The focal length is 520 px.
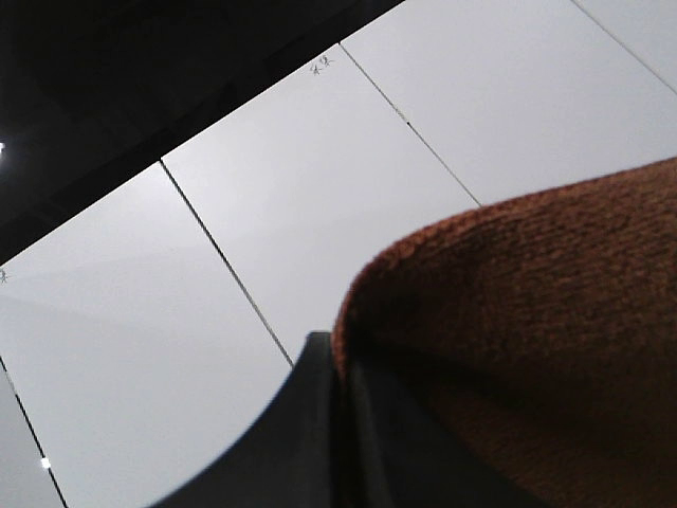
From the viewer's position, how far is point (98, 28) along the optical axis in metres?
2.193

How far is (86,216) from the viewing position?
90.7cm

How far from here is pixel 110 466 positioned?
2.484 ft

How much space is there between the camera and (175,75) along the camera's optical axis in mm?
2471

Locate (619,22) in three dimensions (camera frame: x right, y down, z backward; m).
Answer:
(0.496, -0.365, -0.923)

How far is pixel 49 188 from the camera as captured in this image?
2313mm

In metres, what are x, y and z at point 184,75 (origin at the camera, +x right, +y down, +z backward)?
(-0.720, -0.736, -2.490)

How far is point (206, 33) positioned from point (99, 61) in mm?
505

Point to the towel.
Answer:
(529, 319)

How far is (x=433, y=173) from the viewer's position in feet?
2.820

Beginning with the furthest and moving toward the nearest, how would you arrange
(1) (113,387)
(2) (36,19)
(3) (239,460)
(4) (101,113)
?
(4) (101,113), (2) (36,19), (1) (113,387), (3) (239,460)

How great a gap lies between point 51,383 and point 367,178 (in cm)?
59.0

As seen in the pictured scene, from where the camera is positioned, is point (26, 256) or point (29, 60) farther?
point (29, 60)

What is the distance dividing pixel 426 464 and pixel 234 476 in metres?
0.025

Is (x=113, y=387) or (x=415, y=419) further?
(x=113, y=387)

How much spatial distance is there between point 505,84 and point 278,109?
396 mm

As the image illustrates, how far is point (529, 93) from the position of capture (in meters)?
0.891

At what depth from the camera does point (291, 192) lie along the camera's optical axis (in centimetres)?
87.6
